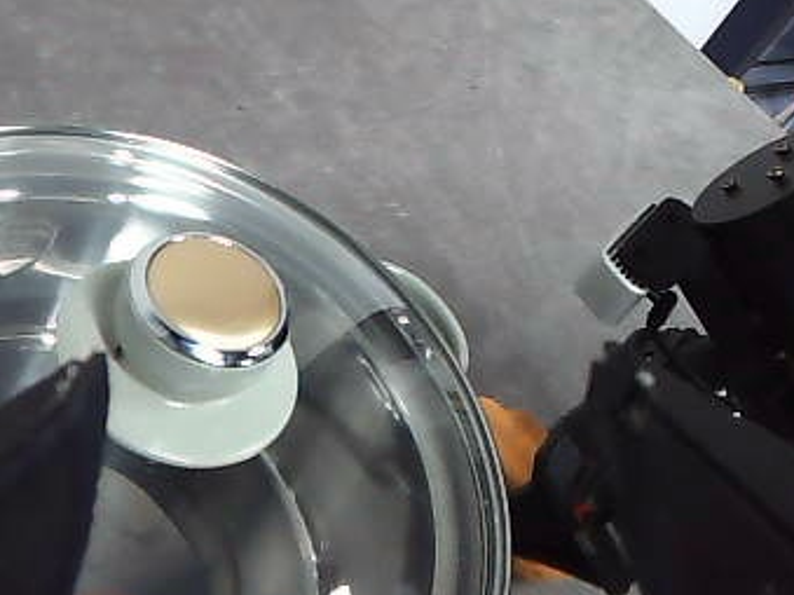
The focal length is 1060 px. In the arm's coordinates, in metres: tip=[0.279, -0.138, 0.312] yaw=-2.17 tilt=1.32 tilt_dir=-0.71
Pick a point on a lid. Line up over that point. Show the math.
Lid: at (312, 582)
Spot straight below the gripper: below the picture
Offset right in the picture ≈ 0.084 m
Offset up in the picture ≈ 0.132 m
Picture right, in the arm's axes = (cos(yaw), sin(yaw)) = (cos(-2.17), sin(-2.17)) = (-0.564, -0.826)
Picture up, in the arm's axes = (-sin(yaw), cos(yaw)) = (0.826, -0.564)
Move = offset right × picture right + offset up × picture up = 0.084 × (-0.564, -0.826) + 0.132 × (0.826, -0.564) = (0.062, -0.144) m
New position = tip + move = (0.279, -0.138) + (0.062, -0.144) = (0.341, -0.282) m
Length of the move = √(0.062² + (-0.144)²) = 0.157 m
Lined up already (within 0.02 m)? 0.157 ≥ 0.02, so no
